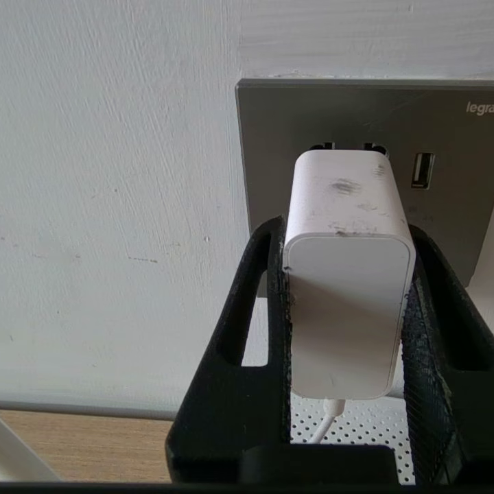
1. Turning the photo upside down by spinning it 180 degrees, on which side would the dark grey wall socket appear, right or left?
left
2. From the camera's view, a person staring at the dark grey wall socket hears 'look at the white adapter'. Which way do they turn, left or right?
left
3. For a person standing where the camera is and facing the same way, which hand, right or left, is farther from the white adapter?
left
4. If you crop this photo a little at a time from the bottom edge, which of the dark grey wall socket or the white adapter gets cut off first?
the white adapter
